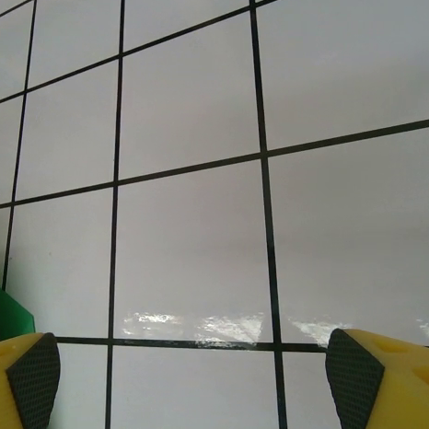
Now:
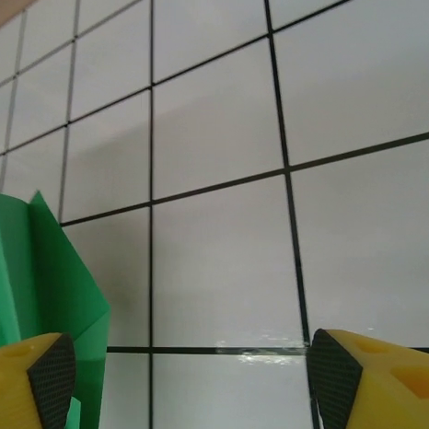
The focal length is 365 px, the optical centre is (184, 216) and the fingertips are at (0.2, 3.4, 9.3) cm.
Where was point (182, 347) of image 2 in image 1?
[145, 339]
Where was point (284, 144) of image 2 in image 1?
[261, 127]
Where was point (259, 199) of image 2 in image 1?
[232, 184]
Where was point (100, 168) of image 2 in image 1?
[61, 142]
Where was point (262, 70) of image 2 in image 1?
[242, 48]
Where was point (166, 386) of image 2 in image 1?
[126, 380]
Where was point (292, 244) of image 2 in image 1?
[265, 232]
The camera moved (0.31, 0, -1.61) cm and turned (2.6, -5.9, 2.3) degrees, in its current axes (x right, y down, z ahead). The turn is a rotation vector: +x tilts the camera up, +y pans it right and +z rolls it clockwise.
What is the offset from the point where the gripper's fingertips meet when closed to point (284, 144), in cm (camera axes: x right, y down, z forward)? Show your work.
Match in image 1: (261, 127)
Lens distortion: small
Corrected for the turn = (261, 127) rotated by (-2.6, 5.9, -2.3) degrees = (297, 138)
Disparity in x = 297 − 284 = 13 px
Pixels from centre = 297 − 184 = 113 px
Depth = (focal length × move right − pixels from centre × move ahead) / disparity = (365 × 0.31 − 113 × (-1.61)) / 13 = (113.15 − (-181.93)) / 13 = 295.08 / 13 = 22.7 cm
Right of the camera = (x − centre x) × depth / focal length = (284 − 184) × 22.7 / 365 = 6.2 cm
Down from the camera = (y − centre y) × depth / focal length = (144 − 216) × 22.7 / 365 = -4.5 cm
From the fingertips = (right, down, depth) − fingertips = (6.2, -4.5, 22.7) − (0.2, 3.4, 9.3) = (6.0, -7.9, 13.4) cm
Would the fingertips close on that exact spot? no
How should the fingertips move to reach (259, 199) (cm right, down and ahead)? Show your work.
Match in image 1: (232, 184)
Lens distortion: small
Corrected for the turn = (232, 184) rotated by (-2.6, 5.9, -2.3) degrees = (270, 198)
Disparity in x = 270 − 259 = 11 px
Pixels from centre = 270 − 184 = 86 px
Depth = (focal length × move right − pixels from centre × move ahead) / disparity = (365 × 0.31 − 86 × (-1.61)) / 11 = (113.15 − (-138.46)) / 11 = 251.61 / 11 = 22.9 cm
Right of the camera = (x − centre x) × depth / focal length = (259 − 184) × 22.9 / 365 = 4.7 cm
Down from the camera = (y − centre y) × depth / focal length = (199 − 216) × 22.9 / 365 = -1.1 cm
From the fingertips = (right, down, depth) − fingertips = (4.7, -1.1, 22.9) − (0.2, 3.4, 9.3) = (4.5, -4.5, 13.6) cm
Would the fingertips close on that exact spot? no
